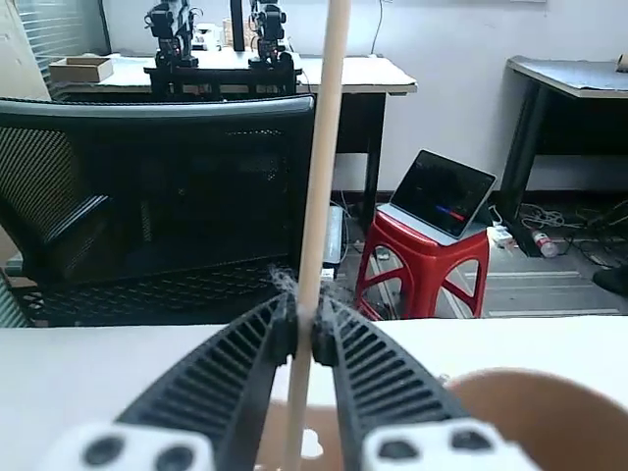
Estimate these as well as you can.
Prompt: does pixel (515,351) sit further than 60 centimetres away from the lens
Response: no

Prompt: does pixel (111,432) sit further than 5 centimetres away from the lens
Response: yes

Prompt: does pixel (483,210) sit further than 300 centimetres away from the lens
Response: no

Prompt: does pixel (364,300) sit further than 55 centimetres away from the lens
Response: yes

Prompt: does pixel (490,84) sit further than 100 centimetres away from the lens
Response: yes

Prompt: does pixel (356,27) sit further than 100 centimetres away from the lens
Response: yes

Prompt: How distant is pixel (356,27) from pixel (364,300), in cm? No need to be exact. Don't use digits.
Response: one hundred fifteen centimetres

